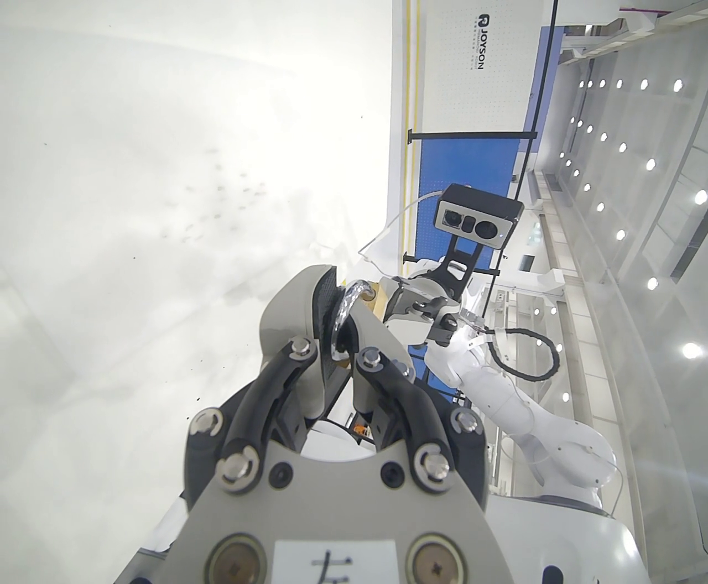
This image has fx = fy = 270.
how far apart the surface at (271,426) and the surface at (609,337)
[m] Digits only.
5.62
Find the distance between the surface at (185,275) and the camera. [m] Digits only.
0.23
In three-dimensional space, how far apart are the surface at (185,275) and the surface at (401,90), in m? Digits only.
2.72
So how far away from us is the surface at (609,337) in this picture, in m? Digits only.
3.84
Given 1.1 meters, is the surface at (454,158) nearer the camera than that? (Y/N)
N
